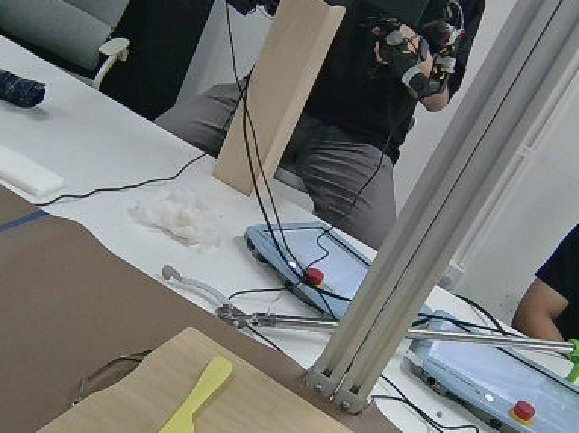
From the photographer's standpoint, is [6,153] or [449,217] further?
[6,153]

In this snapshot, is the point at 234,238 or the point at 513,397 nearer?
the point at 513,397

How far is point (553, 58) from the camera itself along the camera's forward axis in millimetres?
569

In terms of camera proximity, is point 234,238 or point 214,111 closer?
point 234,238

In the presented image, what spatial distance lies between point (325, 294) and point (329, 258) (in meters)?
0.143

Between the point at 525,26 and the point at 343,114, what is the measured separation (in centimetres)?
113.1

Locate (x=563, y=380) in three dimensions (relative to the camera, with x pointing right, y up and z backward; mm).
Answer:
(461, -278, -1170)

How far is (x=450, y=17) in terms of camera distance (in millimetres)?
1243

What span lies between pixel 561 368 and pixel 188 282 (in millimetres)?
689

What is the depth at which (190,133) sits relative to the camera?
1577mm

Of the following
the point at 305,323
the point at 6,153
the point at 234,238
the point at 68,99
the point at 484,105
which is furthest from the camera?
the point at 68,99

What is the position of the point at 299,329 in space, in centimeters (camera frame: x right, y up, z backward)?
(1.4, -16.5, -101.2)

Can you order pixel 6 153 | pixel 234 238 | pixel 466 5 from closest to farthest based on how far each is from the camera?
pixel 6 153 < pixel 234 238 < pixel 466 5

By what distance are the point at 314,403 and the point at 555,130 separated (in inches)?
77.82

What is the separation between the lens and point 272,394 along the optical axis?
66.6cm

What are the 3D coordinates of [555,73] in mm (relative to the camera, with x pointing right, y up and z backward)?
(214, 115, -572)

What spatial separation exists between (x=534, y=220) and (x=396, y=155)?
3.064 feet

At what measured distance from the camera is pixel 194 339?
0.690m

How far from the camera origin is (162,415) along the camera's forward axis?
1.905 ft

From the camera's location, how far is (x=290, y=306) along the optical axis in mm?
1068

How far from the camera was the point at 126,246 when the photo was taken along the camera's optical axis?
1.039 m

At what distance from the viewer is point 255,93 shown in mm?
1352

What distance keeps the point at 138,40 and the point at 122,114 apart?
124.2 cm
